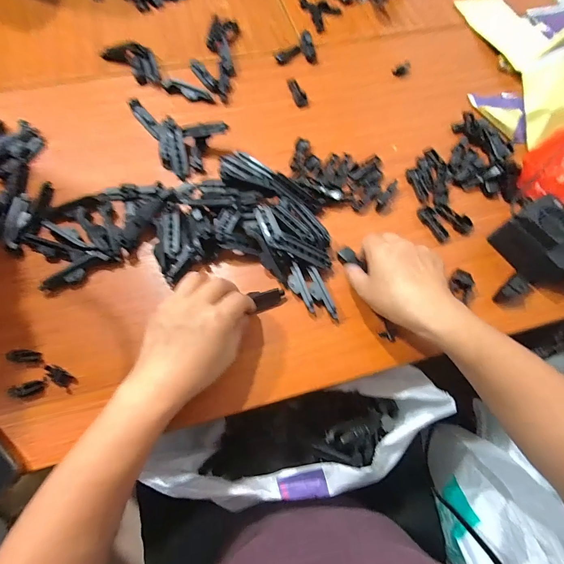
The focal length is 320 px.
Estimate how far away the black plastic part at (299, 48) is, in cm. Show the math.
Edge pixels: (274, 56), (316, 56)
True span ≈ 6.6 cm
Span in the image = 316 - 274 = 42 px
Distance = focal length * true span / span in the image = 320 * 6.6 / 42 = 50.3 cm
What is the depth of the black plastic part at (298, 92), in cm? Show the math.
Edge pixels: (291, 78), (304, 107)
True span ≈ 4.6 cm
Span in the image = sqrt((304 - 291)^2 + (107 - 78)^2) = 32 px
Distance = focal length * true span / span in the image = 320 * 4.6 / 32 = 46.0 cm
